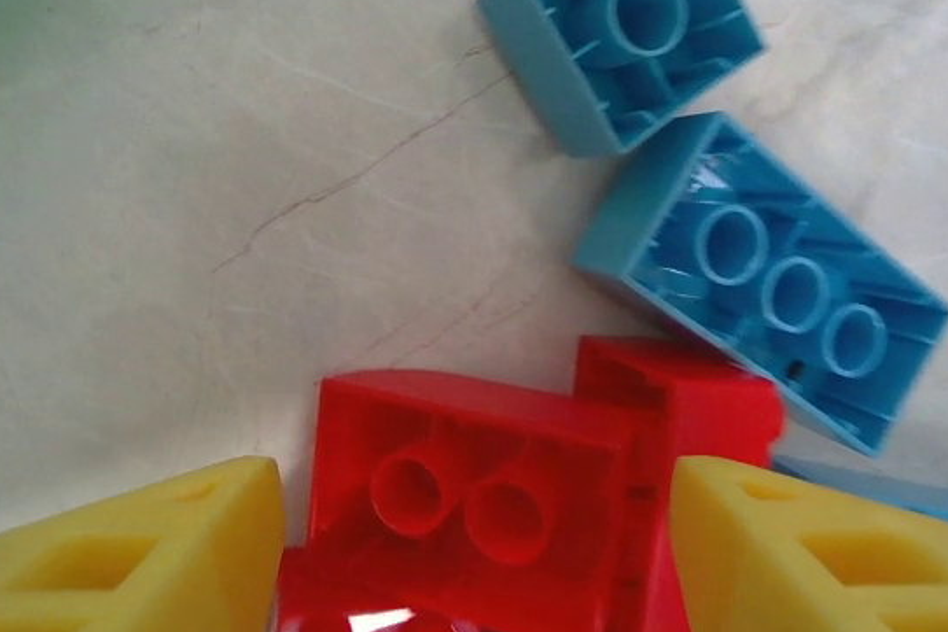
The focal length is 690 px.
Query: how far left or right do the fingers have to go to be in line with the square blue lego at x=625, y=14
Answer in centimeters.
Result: Compared with the fingertips, the square blue lego at x=625, y=14 sits off to the side by 2.4 cm right.
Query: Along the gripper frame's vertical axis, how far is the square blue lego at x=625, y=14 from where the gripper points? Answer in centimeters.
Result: In gripper coordinates, the vertical correction needed to align with the square blue lego at x=625, y=14 is 5.6 cm up.
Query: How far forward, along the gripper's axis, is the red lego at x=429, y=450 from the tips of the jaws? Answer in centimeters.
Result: Depth-wise, along the approach, the red lego at x=429, y=450 lies in front of the fingers by 0.5 cm.
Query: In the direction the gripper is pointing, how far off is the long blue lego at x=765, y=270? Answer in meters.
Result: In the gripper's forward direction, the gap from the tips to the long blue lego at x=765, y=270 measures 0.032 m.
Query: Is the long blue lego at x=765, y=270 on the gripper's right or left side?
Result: Relative to my fingers, the long blue lego at x=765, y=270 is on my right.
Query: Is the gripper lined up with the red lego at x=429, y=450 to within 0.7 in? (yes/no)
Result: Yes.
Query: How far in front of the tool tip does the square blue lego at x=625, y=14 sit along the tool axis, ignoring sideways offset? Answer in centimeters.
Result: The forward offset of the square blue lego at x=625, y=14 from the gripper's fingertips along the approach axis is 4.6 cm.
